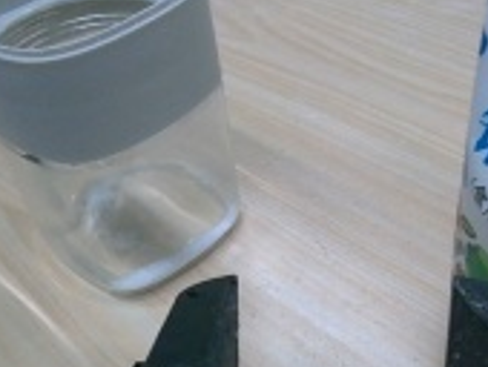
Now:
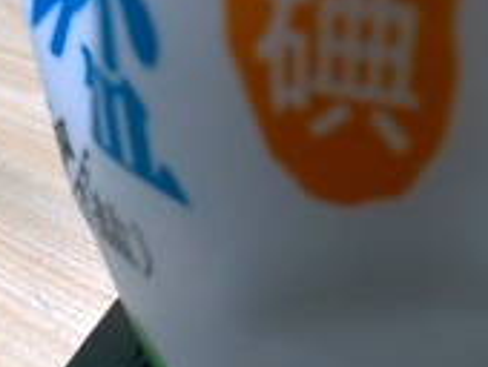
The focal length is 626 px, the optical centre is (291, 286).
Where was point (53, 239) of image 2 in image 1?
[321, 206]
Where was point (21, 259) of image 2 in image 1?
[303, 218]
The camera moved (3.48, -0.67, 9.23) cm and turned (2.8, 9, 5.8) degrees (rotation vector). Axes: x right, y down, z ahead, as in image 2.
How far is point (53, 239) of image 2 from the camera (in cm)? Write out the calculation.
Match in image 1: (321, 206)
Lens distortion: small
Without the rotation = (321, 206) rotated by (-2.8, -9, -5.8) degrees = (216, 239)
Parallax in x = 216 - 53 = 163 px
Pixels from centre = 216 - 291 = -75 px
Depth = (focal length * move right - pixels from centre * move ahead) / parallax = (626 * 3.48 - (-75) * 9.23) / 163 = (2178.48 - (-692.25)) / 163 = 2870.73 / 163 = 17.6 cm
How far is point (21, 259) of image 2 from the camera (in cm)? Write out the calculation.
Match in image 1: (303, 218)
Lens distortion: small
Without the rotation = (303, 218) rotated by (-2.8, -9, -5.8) degrees = (199, 252)
Parallax in x = 199 - 21 = 178 px
Pixels from centre = 199 - 291 = -92 px
Depth = (focal length * move right - pixels from centre * move ahead) / parallax = (626 * 3.48 - (-92) * 9.23) / 178 = (2178.48 - (-849.16)) / 178 = 3027.64 / 178 = 17.0 cm
